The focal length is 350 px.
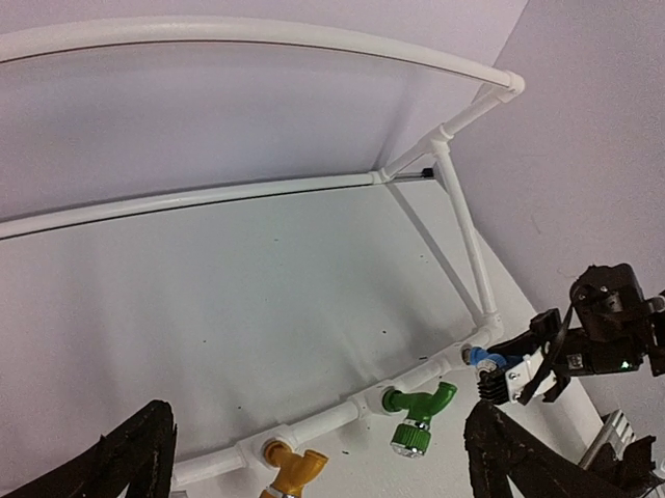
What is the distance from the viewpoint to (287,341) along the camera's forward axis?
1.528ft

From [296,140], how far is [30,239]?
49.1 cm

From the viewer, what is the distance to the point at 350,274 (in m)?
0.57

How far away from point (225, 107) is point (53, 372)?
448mm

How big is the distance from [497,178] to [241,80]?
1.924 ft

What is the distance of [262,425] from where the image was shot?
38.0 cm

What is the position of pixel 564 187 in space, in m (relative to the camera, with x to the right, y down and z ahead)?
(0.483, -0.111, 0.591)

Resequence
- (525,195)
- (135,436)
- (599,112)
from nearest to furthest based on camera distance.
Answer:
(135,436), (599,112), (525,195)

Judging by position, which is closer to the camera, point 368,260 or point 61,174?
point 61,174

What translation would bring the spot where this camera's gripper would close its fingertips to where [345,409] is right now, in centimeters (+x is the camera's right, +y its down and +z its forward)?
(2.6, 15.0, 30.3)

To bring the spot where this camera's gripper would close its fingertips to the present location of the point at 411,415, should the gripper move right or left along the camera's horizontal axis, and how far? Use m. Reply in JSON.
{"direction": "right", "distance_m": 0.089}

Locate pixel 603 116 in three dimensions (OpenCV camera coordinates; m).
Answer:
(0.521, -0.235, 0.487)

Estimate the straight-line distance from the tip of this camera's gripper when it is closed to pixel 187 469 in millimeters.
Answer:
316

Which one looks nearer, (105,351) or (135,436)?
(135,436)

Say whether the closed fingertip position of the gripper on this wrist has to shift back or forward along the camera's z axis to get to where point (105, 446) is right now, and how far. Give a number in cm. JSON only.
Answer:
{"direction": "back", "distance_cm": 3.2}

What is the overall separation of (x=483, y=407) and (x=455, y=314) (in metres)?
0.54

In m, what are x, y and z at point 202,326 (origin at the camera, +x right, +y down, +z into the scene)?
(-0.160, 0.111, 0.441)

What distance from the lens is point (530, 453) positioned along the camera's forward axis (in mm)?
61

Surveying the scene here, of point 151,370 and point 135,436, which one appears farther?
point 151,370

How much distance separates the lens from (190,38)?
0.23m

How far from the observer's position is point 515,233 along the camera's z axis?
714 millimetres

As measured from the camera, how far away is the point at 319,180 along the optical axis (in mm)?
695

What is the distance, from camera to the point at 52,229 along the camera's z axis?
0.45 metres

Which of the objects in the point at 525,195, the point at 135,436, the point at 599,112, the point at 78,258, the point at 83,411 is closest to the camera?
the point at 135,436

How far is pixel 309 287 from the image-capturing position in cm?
53.3

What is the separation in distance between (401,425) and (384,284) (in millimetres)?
287

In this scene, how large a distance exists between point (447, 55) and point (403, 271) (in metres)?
0.37
